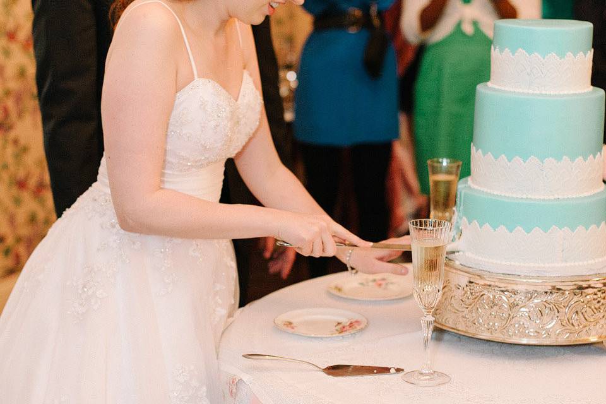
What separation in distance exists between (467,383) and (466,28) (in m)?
2.66

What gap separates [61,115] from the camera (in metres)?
2.40

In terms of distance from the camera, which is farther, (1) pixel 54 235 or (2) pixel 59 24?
(2) pixel 59 24

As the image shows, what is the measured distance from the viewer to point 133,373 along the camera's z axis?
171 cm

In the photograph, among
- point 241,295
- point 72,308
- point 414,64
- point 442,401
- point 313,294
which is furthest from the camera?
point 414,64

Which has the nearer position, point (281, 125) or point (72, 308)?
point (72, 308)

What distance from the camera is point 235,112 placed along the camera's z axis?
77.1 inches

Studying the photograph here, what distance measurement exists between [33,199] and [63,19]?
57.6 inches

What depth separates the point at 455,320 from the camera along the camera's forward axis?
176 centimetres

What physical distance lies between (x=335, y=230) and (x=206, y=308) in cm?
34

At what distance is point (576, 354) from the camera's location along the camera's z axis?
1743 millimetres

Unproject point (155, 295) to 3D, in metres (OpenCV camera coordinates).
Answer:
(-0.32, 0.20, 1.80)

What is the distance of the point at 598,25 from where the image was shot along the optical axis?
3264 mm

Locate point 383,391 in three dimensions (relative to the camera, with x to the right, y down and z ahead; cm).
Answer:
(15, 35, 155)

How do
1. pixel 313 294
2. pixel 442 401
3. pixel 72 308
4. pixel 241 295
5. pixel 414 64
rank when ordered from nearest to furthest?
1. pixel 442 401
2. pixel 72 308
3. pixel 313 294
4. pixel 241 295
5. pixel 414 64

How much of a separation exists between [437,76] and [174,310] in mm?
2566

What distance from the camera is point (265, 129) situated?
2189 mm

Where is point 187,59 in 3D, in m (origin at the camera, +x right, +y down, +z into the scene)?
(-0.25, -0.31, 1.79)

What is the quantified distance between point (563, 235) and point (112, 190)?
36.8 inches

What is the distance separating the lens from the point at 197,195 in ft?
6.43

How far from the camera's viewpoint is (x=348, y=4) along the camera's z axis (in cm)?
395

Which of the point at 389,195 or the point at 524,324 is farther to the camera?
the point at 389,195

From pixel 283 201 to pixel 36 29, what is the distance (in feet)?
2.98
